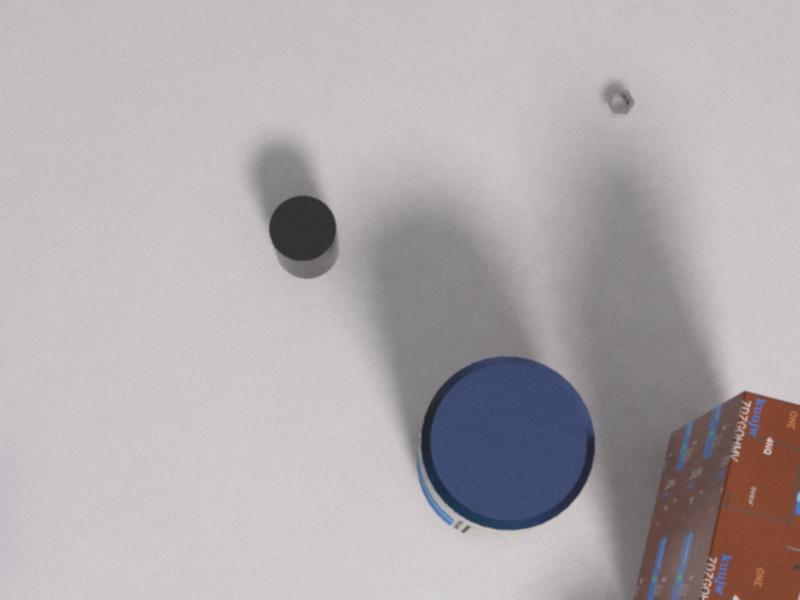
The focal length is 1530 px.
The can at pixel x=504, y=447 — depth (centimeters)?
64.2 centimeters
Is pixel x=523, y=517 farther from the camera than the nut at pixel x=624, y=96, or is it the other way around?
the nut at pixel x=624, y=96
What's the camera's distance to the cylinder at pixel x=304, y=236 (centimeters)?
72.9 centimeters
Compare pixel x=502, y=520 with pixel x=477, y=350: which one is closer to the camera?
pixel x=502, y=520
